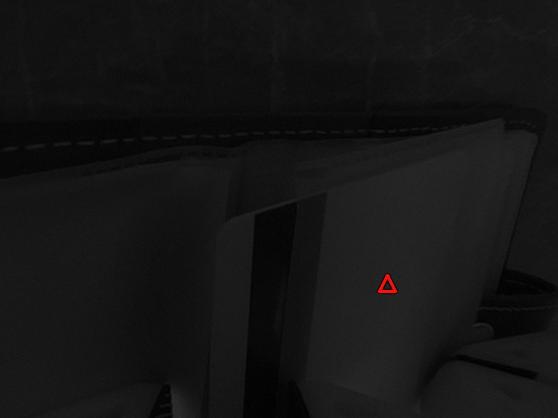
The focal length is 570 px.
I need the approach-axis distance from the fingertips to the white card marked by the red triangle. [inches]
0.5 in
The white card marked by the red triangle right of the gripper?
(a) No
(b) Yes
(b)
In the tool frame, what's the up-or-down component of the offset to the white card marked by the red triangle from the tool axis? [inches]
up by 0.6 in
